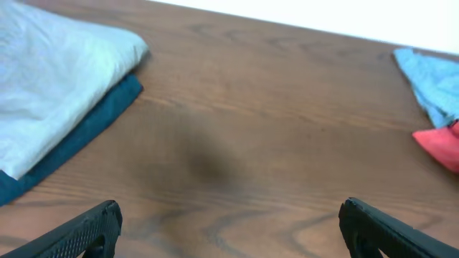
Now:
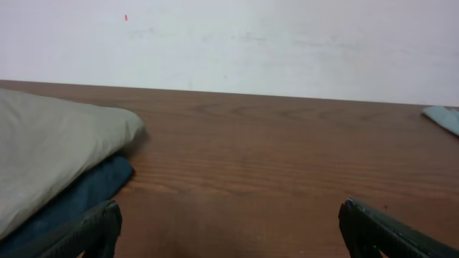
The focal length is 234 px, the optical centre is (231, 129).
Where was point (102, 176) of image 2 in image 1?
[121, 91]
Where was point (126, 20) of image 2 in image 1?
out of view
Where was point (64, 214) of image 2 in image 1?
[101, 117]
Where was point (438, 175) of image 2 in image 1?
[372, 110]
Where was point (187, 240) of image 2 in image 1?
[183, 139]
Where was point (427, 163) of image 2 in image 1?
[370, 100]
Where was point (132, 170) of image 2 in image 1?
[141, 87]
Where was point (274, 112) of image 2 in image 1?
[261, 39]
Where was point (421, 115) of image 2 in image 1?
[390, 55]
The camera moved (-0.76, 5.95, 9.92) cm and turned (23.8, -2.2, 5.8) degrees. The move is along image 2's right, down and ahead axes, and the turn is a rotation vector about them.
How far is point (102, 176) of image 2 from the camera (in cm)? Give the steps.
Match in image 1: (121, 91)
Lens distortion: small
With the camera's turn undone = (121, 91) rotated by (-23.8, 2.2, -5.8) degrees = (131, 201)
Shift in x = 131 − 102 = 29 px
Pixels from centre = 131 − 231 = -100 px
Depth = (focal length × move right − pixels from centre × move ahead) / shift = (234 × (-0.76) − (-100) × 9.92) / 29 = (-177.84 − (-992)) / 29 = 814.16 / 29 = 28.1 cm
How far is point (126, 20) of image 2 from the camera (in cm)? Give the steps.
Match in image 1: out of view, so can't triangulate
Depth by eye ≈ 51.7 cm
